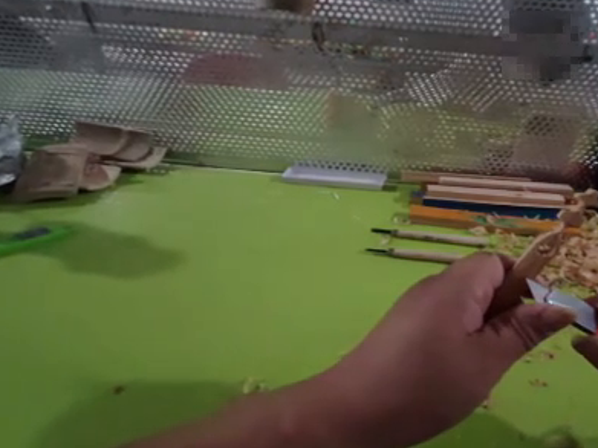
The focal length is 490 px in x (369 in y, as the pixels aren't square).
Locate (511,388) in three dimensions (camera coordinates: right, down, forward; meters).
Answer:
(0.152, 0.156, 0.342)

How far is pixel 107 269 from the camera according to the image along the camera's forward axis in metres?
0.521

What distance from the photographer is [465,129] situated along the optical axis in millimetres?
800

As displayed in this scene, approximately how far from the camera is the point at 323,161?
0.765 metres

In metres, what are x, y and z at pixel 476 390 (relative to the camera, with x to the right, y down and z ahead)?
(0.078, 0.097, 0.214)

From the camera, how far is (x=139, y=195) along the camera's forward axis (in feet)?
2.297

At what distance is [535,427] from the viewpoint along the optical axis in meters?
0.304

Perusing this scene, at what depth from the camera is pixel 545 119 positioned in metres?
0.606

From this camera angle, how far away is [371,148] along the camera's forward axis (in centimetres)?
83.7

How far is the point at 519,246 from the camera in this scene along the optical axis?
1.716ft

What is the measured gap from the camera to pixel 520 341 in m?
0.218
